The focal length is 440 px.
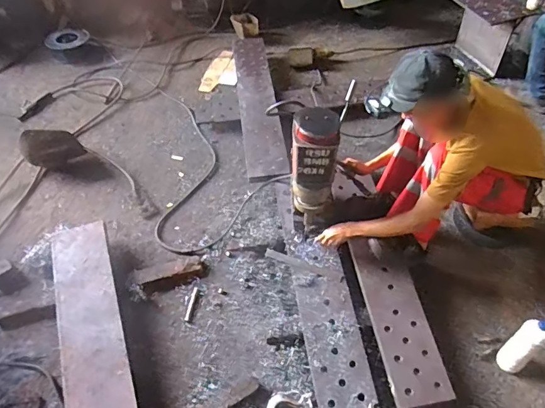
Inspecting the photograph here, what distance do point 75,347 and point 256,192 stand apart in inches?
38.68

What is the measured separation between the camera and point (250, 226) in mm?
1980

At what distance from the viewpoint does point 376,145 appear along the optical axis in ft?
7.675

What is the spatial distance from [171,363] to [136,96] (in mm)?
1682

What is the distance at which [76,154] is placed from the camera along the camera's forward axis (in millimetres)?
2262

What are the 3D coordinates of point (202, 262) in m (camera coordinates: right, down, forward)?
(-0.294, 0.250, 1.888)

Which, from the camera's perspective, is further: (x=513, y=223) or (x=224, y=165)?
(x=224, y=165)

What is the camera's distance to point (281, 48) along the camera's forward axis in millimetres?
2762

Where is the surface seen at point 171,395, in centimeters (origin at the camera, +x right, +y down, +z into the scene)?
(-34.7, 66.5, 154.2)

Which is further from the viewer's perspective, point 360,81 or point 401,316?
point 360,81

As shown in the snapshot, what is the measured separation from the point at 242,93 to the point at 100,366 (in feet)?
5.163

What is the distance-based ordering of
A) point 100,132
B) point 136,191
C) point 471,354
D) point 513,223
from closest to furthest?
point 471,354 < point 513,223 < point 136,191 < point 100,132

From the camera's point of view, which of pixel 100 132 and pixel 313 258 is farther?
pixel 100 132

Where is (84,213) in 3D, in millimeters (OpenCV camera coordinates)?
(-864, 45, 2094)

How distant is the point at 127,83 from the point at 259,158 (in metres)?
1.071

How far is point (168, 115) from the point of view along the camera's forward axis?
2562mm

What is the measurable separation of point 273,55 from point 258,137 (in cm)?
76.5

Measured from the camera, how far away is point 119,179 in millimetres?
2193

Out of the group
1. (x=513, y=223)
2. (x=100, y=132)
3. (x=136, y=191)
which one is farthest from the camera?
(x=100, y=132)

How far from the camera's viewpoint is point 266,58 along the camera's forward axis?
2.690 m

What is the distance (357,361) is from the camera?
147.8cm

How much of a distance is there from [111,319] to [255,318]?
51.8 centimetres

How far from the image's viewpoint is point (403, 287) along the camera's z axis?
1.673 metres
